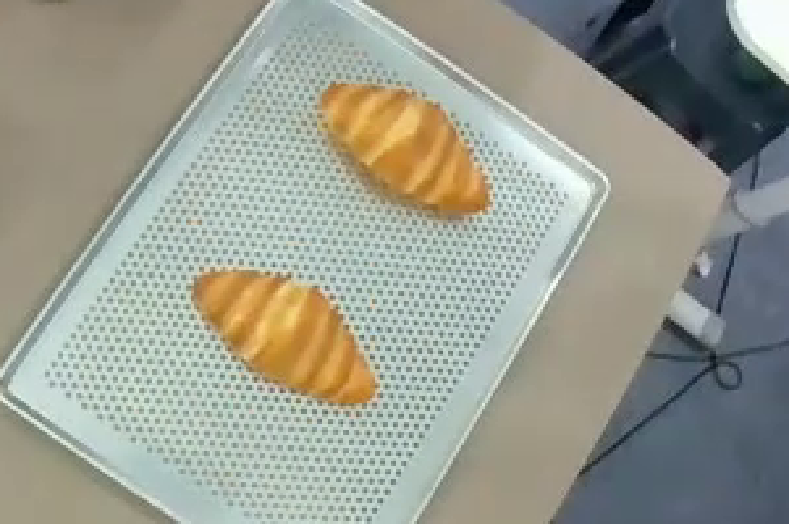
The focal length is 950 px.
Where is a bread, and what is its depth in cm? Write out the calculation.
Position in the image: (276, 320)
Edges: (224, 270), (356, 402)
Apparent span = √((356 − 224)² + (402 − 270)²) = 187 px
Physical span ≈ 13.0 cm
Depth = focal length × physical span / apparent span = 950 × 13.0 / 187 = 66.0 cm
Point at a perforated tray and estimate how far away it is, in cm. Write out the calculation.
Position in the image: (300, 486)
Edges: (164, 512), (458, 72)
Apparent span = √((458 − 164)² + (512 − 72)²) = 529 px
Physical span ≈ 40.8 cm
Depth = focal length × physical span / apparent span = 950 × 40.8 / 529 = 73.3 cm
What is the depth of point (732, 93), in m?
1.29
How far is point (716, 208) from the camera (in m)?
0.76
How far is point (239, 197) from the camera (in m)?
0.70
